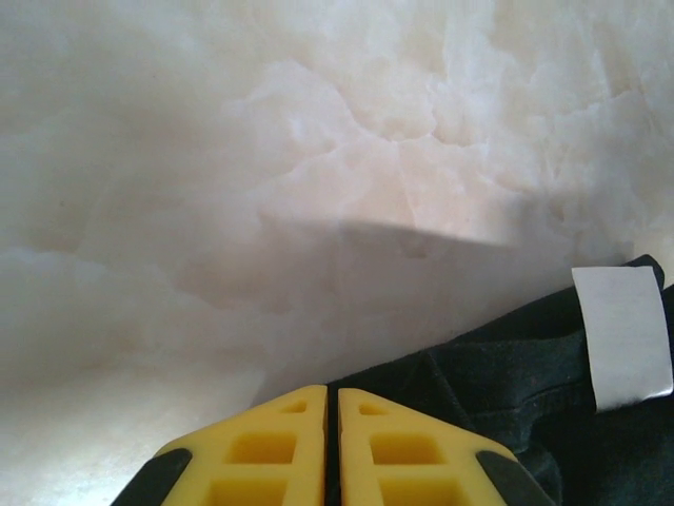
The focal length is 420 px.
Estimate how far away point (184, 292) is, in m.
0.112
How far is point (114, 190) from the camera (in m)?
0.102
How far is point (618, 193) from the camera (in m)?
0.216
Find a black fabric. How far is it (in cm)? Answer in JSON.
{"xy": [511, 382], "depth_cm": 11.4}
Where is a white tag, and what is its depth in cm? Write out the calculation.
Pixel: (621, 303)
Endpoints: (613, 267), (638, 402)
Size in the image = √((638 - 613)² + (402 - 267)²) = 137 px
Physical size ≈ 4.5 cm
Distance = focal length × physical size / size in the image = 420 × 4.5 / 137 = 13.8 cm
